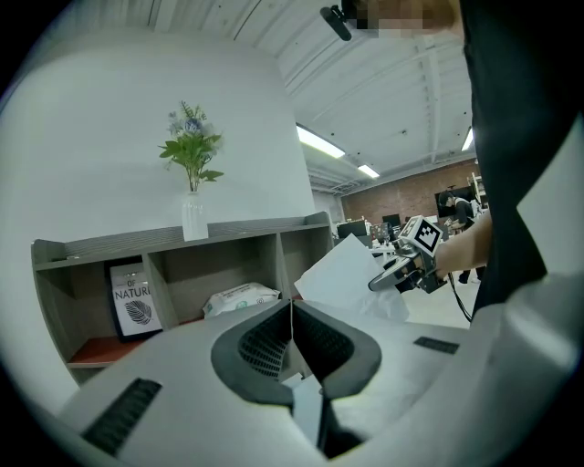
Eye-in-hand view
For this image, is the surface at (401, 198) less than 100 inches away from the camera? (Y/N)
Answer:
N
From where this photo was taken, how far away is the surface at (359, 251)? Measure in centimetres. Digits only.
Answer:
30.5
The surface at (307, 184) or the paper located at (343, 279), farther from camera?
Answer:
surface at (307, 184)
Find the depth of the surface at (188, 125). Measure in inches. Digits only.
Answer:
7.0
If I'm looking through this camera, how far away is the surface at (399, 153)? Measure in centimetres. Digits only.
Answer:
290.7
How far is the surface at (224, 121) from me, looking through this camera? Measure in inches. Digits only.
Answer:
17.3
